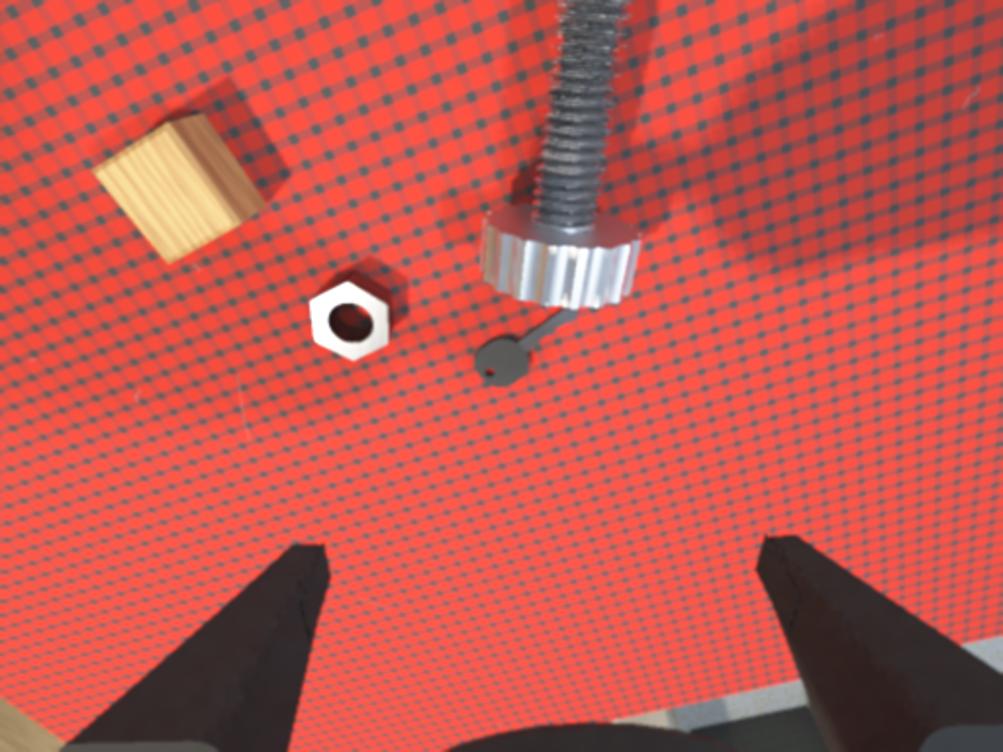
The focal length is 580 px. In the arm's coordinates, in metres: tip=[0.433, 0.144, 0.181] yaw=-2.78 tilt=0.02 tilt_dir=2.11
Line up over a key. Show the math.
Key: at (514, 351)
Where the gripper would land: (522, 349)
Gap right in the picture ≈ -0.004 m
Gap up in the picture ≈ -0.001 m
Picture right, in the arm's axes = (cos(yaw), sin(yaw)) = (cos(-2.78), sin(-2.78)) = (-0.935, -0.354)
Picture up, in the arm's axes = (-sin(yaw), cos(yaw)) = (0.354, -0.935)
Move = gap right × picture right + gap up × picture up = -0.004 × (-0.935, -0.354) + (-0.001) × (0.354, -0.935) = (0.003, 0.002) m
Target = tip + move = (0.433, 0.144) + (0.003, 0.002) = (0.436, 0.146) m
Length of the move = √(0.003² + 0.002²) = 0.004 m
Lined up already (within 0.02 m)? 0.004 < 0.02, so yes
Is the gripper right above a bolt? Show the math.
Bolt: at (563, 226)
Where the gripper would land: (522, 349)
Gap right in the picture ≈ 0.009 m
Gap up in the picture ≈ 0.055 m
Picture right, in the arm's axes = (cos(yaw), sin(yaw)) = (cos(-2.78), sin(-2.78)) = (-0.935, -0.354)
Picture up, in the arm's axes = (-sin(yaw), cos(yaw)) = (0.354, -0.935)
Move = gap right × picture right + gap up × picture up = 0.009 × (-0.935, -0.354) + 0.055 × (0.354, -0.935) = (0.011, -0.055) m
Target = tip + move = (0.433, 0.144) + (0.011, -0.055) = (0.444, 0.089) m
Length of the move = √(0.011² + (-0.055)²) = 0.056 m
Lined up (within 0.02 m)? 0.056 ≥ 0.02, so no
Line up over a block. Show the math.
Block: at (181, 187)
Where the gripper would land: (522, 349)
Gap right in the picture ≈ -0.100 m
Gap up in the picture ≈ 0.066 m
Picture right, in the arm's axes = (cos(yaw), sin(yaw)) = (cos(-2.78), sin(-2.78)) = (-0.935, -0.354)
Picture up, in the arm's axes = (-sin(yaw), cos(yaw)) = (0.354, -0.935)
Move = gap right × picture right + gap up × picture up = -0.100 × (-0.935, -0.354) + 0.066 × (0.354, -0.935) = (0.117, -0.026) m
Target = tip + move = (0.433, 0.144) + (0.117, -0.026) = (0.550, 0.118) m
Length of the move = √(0.117² + (-0.026)²) = 0.120 m
Lined up already (within 0.02 m)? 0.120 ≥ 0.02, so no
